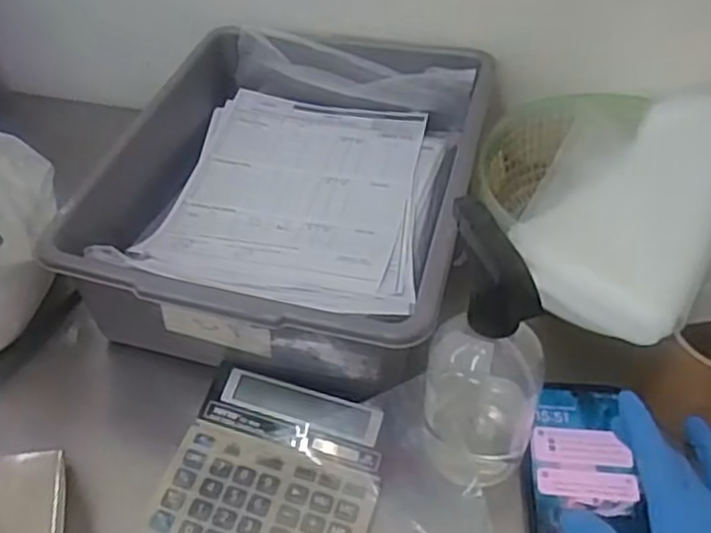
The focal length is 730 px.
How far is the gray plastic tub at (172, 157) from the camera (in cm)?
66.7
